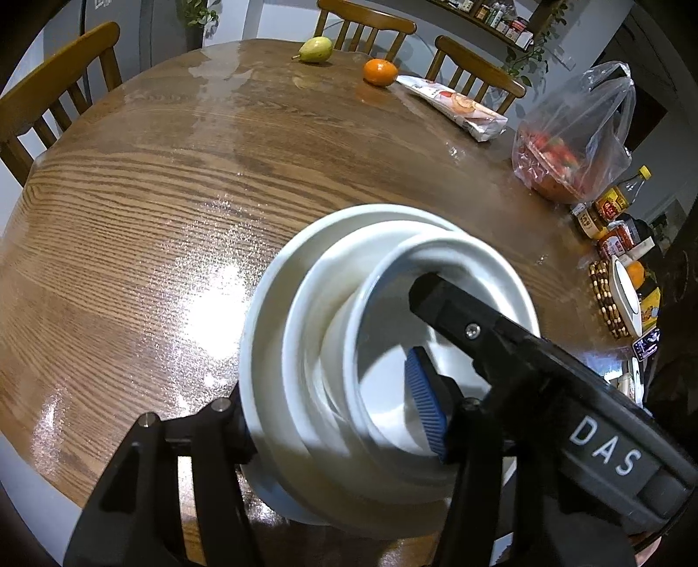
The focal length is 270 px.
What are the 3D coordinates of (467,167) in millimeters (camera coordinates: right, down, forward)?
(160, -161, 317)

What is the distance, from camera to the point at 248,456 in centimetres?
7.0

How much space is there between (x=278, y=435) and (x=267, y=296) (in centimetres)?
4.8

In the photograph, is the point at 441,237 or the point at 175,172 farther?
the point at 175,172

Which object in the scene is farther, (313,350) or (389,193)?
(389,193)

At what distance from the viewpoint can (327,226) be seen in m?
0.101

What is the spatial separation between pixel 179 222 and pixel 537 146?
1.688ft

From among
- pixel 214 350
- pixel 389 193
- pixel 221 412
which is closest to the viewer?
pixel 221 412

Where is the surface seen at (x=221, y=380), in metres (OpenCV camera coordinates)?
(-0.070, 0.052, 0.127)

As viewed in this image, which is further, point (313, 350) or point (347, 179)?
point (347, 179)

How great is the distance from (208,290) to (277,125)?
0.193m

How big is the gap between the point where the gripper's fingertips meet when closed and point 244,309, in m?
0.069

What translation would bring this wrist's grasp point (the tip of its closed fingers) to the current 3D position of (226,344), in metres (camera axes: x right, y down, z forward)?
(-0.070, -0.001, 0.006)

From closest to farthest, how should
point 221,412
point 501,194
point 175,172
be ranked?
point 221,412 < point 175,172 < point 501,194

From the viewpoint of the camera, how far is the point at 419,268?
0.350 feet

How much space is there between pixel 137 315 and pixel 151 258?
0.132 feet

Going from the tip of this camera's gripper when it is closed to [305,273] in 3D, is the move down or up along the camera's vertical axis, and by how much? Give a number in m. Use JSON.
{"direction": "up", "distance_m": 0.039}

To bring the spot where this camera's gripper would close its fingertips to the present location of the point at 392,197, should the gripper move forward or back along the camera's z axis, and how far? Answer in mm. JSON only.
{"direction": "forward", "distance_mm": 102}

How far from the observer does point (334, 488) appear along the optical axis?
0.247 feet

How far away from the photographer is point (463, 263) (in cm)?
11.5

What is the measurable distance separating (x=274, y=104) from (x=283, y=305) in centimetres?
28.6

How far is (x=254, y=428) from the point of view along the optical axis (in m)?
0.074

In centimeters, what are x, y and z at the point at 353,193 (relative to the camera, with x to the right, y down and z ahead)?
(0.2, -7.8, 21.9)

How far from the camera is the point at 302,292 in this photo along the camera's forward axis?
3.56 inches

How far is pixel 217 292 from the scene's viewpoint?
148 mm

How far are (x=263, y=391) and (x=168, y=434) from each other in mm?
40

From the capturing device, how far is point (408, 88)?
0.414 metres
